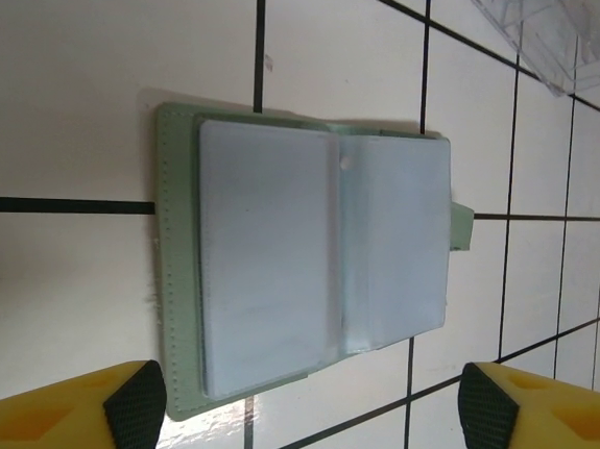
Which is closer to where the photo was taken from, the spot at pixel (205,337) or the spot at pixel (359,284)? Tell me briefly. Closer: the spot at pixel (205,337)
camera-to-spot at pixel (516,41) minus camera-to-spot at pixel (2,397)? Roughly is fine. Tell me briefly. About 0.16 m further away.
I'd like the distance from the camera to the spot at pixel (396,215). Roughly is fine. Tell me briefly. 0.19 m or so.
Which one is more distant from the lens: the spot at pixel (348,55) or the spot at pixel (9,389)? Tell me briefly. The spot at pixel (348,55), it's more distant.
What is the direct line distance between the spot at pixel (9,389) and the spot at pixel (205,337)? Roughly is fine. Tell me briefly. It's about 0.05 m.
